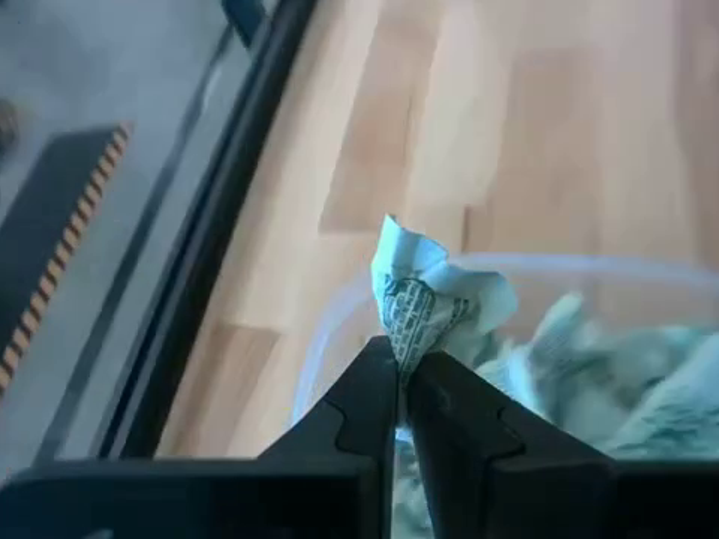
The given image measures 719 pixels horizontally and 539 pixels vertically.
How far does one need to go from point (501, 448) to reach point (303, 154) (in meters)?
0.24

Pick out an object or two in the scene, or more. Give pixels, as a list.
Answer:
- clear bin (324, 337)

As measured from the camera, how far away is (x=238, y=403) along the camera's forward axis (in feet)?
0.72

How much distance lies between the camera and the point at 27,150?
7.161ft

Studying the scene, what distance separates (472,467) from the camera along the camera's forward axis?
2.42 inches

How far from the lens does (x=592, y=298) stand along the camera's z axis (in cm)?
18.7

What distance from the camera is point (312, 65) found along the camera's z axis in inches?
12.38

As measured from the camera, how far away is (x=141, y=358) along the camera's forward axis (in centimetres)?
23.1

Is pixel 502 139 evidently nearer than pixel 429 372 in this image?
No

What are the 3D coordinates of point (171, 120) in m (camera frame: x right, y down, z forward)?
(-0.741, -0.587, 1.905)

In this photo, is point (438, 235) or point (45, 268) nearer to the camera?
point (438, 235)

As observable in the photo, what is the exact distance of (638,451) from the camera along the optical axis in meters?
0.12

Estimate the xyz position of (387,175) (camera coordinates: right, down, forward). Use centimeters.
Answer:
(1.4, -4.8, 25.1)

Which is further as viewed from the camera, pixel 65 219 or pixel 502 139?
pixel 65 219

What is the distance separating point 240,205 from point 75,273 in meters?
1.70

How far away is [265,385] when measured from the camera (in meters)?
0.22

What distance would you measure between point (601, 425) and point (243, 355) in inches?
6.19

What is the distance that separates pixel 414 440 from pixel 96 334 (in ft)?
5.48
